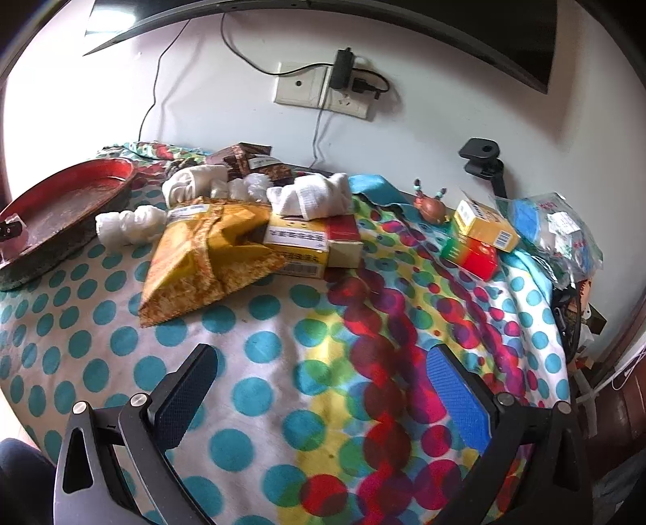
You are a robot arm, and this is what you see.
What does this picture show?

A gripper with two dark jaws faces a table covered in a colourful dotted cloth, holding a red tray, rolled white cloths, a golden-orange packet and small boxes, with a screen on the wall above.

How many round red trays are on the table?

There is one round red tray.

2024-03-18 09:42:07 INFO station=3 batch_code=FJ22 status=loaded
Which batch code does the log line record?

The batch code recorded is FJ22.

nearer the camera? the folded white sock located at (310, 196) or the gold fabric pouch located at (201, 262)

the gold fabric pouch

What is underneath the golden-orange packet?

A polka-dot tablecloth.

